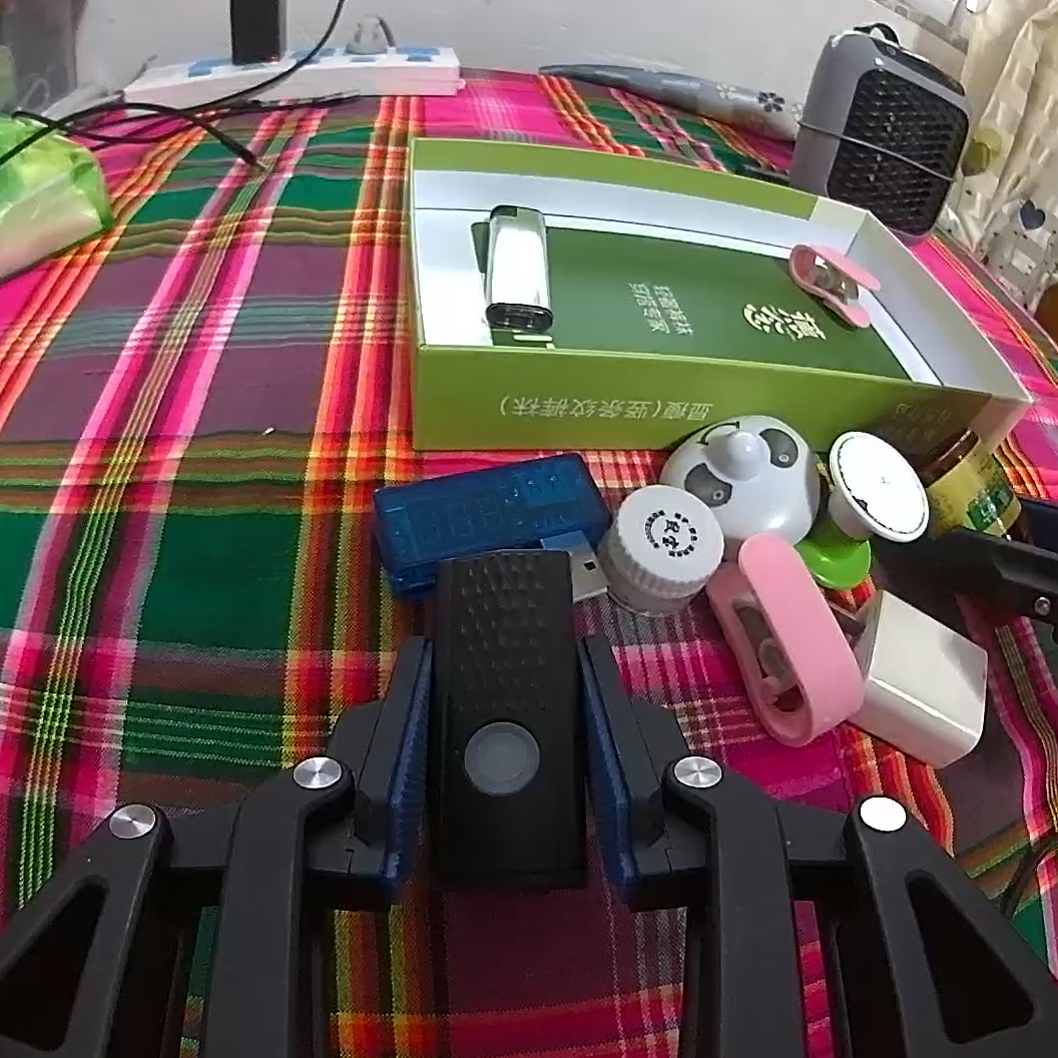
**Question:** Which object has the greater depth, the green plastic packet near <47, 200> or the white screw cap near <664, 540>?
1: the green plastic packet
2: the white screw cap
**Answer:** 1

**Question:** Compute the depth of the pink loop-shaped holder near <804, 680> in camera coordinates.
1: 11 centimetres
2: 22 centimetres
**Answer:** 1

